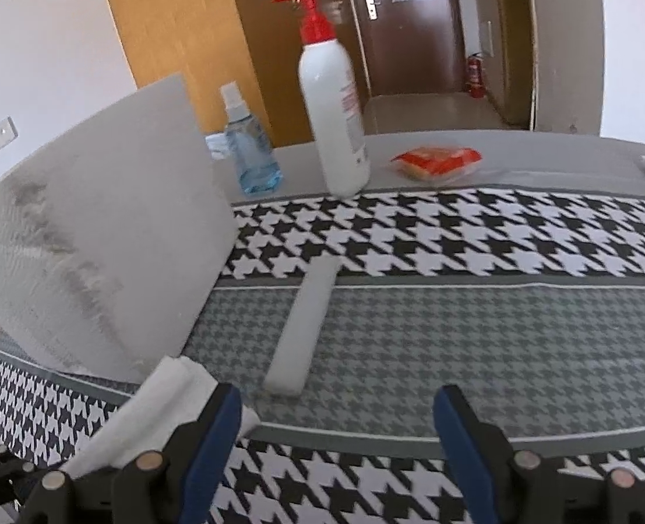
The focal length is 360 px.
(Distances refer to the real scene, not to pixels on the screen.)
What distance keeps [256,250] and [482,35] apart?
3.466 metres

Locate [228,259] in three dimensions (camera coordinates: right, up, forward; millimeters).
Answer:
(-81, 3, 299)

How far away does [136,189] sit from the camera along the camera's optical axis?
19.1 centimetres

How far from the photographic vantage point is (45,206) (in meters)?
0.127

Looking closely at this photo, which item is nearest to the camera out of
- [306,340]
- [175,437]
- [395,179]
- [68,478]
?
[68,478]

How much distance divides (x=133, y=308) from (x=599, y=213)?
0.361 meters

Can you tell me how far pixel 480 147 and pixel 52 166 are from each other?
0.401 metres

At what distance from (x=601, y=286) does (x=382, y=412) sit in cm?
16.9

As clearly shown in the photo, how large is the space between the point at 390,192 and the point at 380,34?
354.6 cm

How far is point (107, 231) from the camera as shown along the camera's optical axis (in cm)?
16.9

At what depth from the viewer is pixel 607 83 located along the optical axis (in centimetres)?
79.5

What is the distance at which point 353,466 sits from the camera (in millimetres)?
144

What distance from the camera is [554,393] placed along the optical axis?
14.3cm

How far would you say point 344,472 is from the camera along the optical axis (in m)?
0.143

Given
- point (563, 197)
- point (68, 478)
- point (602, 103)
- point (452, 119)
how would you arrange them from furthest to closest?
point (452, 119), point (602, 103), point (563, 197), point (68, 478)

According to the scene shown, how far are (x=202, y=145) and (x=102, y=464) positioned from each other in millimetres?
222

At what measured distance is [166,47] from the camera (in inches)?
47.05

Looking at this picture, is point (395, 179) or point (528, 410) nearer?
point (528, 410)

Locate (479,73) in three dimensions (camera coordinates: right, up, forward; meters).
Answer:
(1.466, 1.855, 2.853)

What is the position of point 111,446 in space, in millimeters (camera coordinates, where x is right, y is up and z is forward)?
(-101, -84, 131)

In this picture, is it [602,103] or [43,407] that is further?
[602,103]

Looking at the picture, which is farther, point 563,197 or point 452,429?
point 563,197

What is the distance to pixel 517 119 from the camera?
2266 mm
